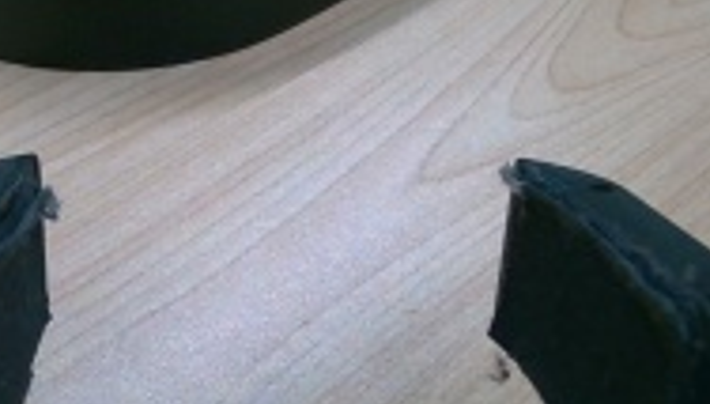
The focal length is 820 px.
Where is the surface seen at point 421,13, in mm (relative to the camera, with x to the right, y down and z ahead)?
(16, -48, 212)

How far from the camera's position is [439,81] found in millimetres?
197

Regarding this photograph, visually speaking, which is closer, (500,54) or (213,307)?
(213,307)

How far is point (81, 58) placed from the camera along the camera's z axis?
18.0 centimetres

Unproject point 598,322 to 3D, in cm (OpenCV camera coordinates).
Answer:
(2.3, 1.2, 8.6)

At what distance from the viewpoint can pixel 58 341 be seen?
0.14 m

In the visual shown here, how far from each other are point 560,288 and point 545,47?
128mm

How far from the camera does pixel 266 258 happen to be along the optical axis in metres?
0.16

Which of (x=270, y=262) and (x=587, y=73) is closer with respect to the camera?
(x=270, y=262)

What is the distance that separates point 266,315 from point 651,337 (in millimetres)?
83

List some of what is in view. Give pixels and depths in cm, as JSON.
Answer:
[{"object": "tray", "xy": [152, 16], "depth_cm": 17.6}]

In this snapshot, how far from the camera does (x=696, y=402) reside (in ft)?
0.24

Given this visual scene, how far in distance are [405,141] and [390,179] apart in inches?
0.47

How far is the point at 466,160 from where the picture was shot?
181mm

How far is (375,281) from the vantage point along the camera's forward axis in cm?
15.8

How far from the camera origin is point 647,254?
3.20 inches

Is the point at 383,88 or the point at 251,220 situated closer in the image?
the point at 251,220

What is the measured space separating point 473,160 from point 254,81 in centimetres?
5.2
